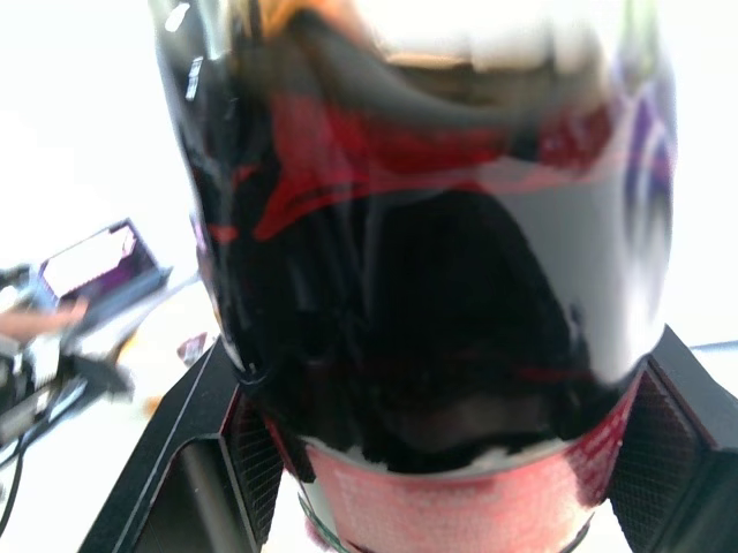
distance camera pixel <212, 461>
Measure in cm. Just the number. 6.0
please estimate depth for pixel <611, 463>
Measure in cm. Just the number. 6.6
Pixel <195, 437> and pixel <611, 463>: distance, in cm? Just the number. 5.9
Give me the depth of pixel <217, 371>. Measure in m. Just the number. 0.068
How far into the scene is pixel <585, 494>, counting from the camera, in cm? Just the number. 6.5
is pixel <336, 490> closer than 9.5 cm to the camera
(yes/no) yes
